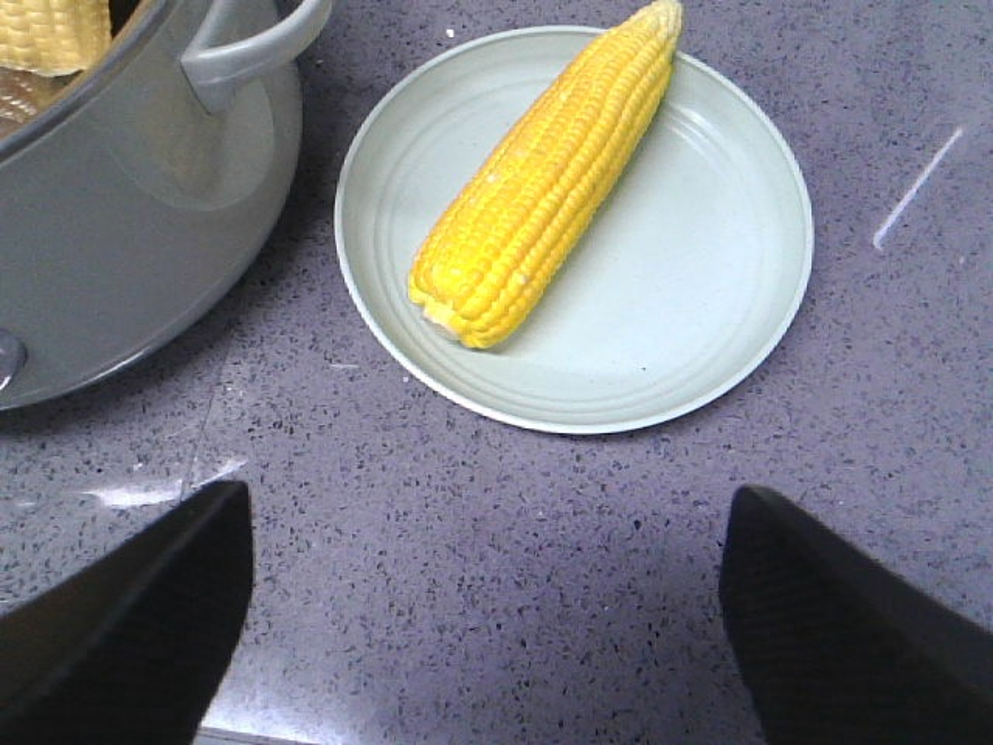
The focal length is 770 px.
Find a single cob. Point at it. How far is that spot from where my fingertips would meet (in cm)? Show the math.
Where the fingertips would meet: pixel (498, 539), depth ≈ 12.0 cm
Single cob: pixel (543, 177), depth ≈ 29.7 cm
Ahead = object depth − fingertip depth = 29.7 − 12.0 = 17.7 cm
Right of the fingertips ≈ 1.7 cm
Down from the fingertips ≈ -9.6 cm
Total distance = √(ahead² + right² + down²) = √(17.7² + 1.7² + (-9.6)²) = 20.2 cm
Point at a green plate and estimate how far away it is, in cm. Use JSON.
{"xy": [698, 297], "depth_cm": 32.4}
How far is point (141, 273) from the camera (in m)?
0.258
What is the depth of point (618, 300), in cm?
32.6
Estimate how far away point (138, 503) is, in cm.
29.6
